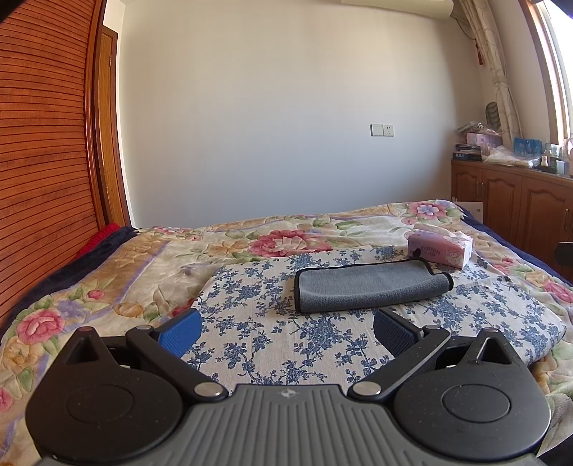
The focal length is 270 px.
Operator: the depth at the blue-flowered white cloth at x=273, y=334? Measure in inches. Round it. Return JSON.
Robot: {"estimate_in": 15}
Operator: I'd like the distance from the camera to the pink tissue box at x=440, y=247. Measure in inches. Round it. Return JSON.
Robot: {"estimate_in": 22}
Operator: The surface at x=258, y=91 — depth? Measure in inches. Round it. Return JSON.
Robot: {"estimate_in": 65}
